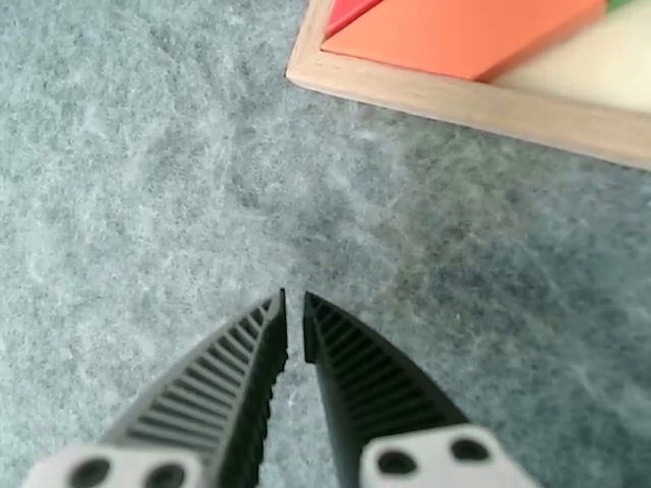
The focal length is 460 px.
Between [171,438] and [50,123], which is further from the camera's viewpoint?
[50,123]

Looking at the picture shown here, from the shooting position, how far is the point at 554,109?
0.12m

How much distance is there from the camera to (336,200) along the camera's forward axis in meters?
0.15

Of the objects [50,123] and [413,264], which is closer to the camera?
[413,264]

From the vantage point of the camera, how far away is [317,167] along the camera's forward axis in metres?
0.15

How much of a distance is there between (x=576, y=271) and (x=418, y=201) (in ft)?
0.15

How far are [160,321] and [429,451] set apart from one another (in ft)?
0.42

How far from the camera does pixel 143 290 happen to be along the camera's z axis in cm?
17.8

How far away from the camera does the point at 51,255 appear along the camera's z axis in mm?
200

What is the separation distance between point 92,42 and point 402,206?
15.5 centimetres

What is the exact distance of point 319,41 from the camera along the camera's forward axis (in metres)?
0.14

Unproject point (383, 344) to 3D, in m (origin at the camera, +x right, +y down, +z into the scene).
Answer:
(0.014, 0.021, 0.106)

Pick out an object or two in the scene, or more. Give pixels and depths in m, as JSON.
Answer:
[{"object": "grey mat", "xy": [154, 153], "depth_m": 0.179}]

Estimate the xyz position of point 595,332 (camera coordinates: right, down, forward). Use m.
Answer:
(0.068, 0.020, 0.116)

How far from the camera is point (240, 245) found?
0.16m

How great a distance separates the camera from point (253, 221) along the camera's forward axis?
0.16 meters

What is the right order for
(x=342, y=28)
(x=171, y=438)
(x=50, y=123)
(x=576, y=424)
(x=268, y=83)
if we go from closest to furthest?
(x=171, y=438), (x=576, y=424), (x=342, y=28), (x=268, y=83), (x=50, y=123)
